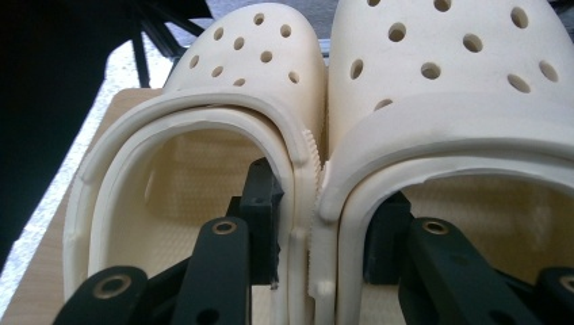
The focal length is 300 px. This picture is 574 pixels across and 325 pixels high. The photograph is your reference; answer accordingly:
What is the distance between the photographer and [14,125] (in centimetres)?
95.3

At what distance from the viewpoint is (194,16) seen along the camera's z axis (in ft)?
4.26

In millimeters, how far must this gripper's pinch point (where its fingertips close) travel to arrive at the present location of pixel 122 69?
1598

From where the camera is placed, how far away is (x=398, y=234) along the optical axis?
0.247 ft

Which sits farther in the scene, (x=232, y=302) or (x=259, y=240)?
(x=259, y=240)

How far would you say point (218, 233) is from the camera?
6.9cm

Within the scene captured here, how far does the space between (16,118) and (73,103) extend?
18.8cm

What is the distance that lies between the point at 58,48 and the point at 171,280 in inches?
51.03

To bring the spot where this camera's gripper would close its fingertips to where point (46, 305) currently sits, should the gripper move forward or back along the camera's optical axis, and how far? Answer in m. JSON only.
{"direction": "forward", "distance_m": 0.274}

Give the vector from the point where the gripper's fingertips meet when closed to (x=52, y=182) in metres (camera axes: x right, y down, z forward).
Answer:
(-0.888, 0.068, 0.982)

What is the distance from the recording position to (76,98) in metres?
1.12

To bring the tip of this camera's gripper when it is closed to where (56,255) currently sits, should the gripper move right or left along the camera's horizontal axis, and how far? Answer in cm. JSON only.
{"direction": "left", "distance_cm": 33.7}

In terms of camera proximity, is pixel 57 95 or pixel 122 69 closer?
pixel 57 95

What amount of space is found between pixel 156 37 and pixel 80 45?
294mm

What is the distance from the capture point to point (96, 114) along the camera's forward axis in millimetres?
1212

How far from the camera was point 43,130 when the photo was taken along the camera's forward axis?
1.04m

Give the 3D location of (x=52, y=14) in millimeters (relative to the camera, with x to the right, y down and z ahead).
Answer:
(-773, -488, 964)

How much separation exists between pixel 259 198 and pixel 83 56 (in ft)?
4.39

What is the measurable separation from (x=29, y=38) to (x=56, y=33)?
0.276 feet

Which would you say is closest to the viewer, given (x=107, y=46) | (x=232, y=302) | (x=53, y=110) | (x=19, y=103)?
(x=232, y=302)

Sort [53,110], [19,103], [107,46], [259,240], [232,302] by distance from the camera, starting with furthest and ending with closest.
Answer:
[107,46]
[53,110]
[19,103]
[259,240]
[232,302]

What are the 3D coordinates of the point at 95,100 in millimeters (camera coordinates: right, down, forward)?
(-779, -250, 1192)

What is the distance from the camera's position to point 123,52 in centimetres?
137.7

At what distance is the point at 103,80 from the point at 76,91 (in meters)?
0.12

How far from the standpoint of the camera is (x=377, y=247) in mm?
76

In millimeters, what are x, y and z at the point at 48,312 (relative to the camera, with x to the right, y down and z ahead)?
(-311, 196, 382)

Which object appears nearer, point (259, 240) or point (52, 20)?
point (259, 240)
